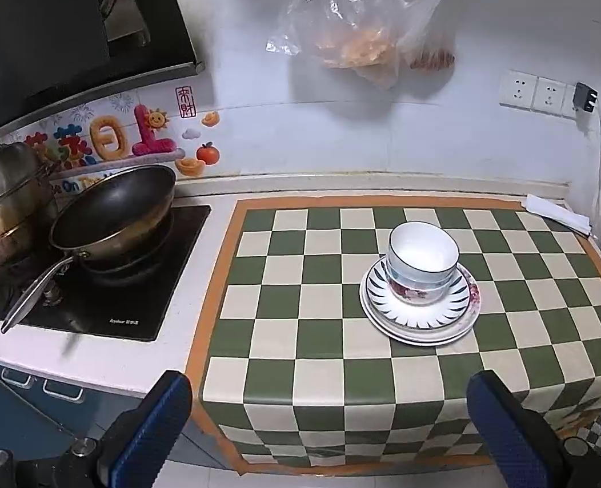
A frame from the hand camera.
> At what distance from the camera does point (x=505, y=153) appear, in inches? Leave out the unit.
29.5
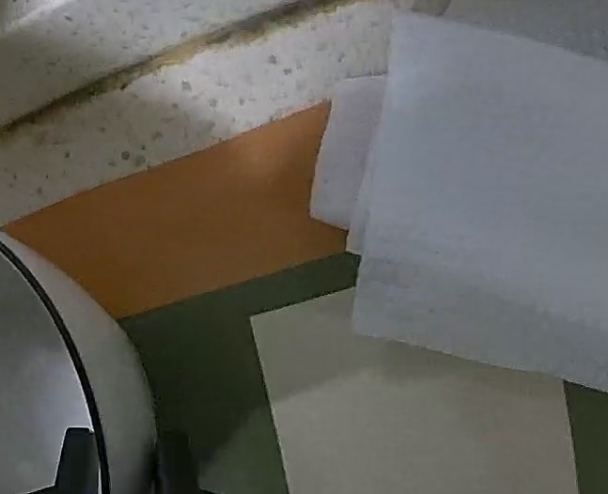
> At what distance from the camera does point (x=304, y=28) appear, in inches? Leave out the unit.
5.9
